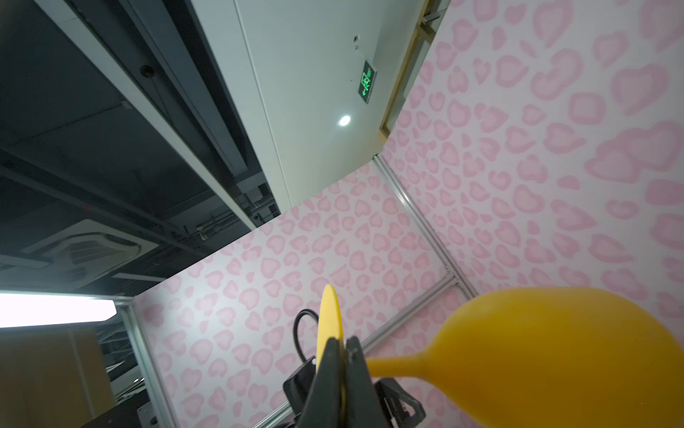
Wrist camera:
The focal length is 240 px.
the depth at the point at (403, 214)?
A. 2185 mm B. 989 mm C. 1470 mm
B
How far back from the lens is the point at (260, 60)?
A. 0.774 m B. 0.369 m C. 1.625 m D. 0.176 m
C
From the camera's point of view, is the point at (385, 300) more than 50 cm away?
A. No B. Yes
B
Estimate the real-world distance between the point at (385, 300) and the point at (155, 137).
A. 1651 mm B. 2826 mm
B
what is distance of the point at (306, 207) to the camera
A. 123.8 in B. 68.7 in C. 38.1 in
C
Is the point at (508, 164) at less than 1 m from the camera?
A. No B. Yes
B
